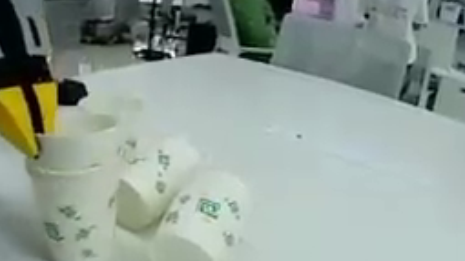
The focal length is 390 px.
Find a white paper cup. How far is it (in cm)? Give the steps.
Location: (197, 234)
Edges: (170, 210), (233, 246)
Span in pixels = √((233 - 170)² + (246 - 210)²) = 73 px
True span ≈ 5.4 cm
Depth = focal length × true span / span in pixels = 390 × 5.4 / 73 = 28.8 cm
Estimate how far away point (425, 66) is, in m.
2.309
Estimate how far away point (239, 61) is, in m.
1.288
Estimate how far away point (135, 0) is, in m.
4.756
